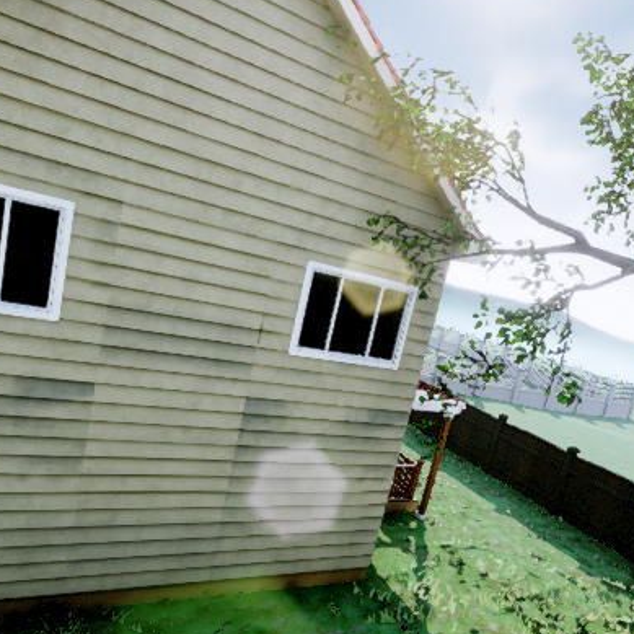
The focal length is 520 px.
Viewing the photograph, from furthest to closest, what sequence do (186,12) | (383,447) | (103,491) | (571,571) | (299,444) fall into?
(571,571) → (383,447) → (299,444) → (103,491) → (186,12)

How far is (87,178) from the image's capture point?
631cm

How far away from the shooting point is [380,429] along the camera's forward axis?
8.68 metres

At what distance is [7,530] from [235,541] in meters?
3.07

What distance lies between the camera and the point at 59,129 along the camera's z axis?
6.12 m

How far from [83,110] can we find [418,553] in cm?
976

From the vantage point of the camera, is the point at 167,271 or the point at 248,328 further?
the point at 248,328

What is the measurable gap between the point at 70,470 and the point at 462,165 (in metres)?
6.85

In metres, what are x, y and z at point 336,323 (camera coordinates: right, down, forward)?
(0.32, 0.14, 8.04)

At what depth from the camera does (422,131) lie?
7.01 metres

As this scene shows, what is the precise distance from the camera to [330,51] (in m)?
7.24

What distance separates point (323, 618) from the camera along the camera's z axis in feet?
25.8

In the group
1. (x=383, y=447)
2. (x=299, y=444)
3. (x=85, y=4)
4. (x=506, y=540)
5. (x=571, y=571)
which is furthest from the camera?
(x=506, y=540)

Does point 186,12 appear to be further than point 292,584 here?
No

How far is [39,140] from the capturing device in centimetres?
607

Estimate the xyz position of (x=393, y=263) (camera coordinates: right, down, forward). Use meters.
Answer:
(1.21, -0.79, 8.22)

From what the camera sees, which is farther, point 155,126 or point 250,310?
point 250,310

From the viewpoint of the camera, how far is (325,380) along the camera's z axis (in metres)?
8.06

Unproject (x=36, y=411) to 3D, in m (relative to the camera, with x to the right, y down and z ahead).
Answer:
(-3.40, 1.19, 6.44)

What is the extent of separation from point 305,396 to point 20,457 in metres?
3.82

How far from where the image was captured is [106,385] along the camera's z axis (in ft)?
22.1

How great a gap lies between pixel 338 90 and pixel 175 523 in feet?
21.3

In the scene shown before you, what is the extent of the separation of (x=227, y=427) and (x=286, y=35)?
17.2ft
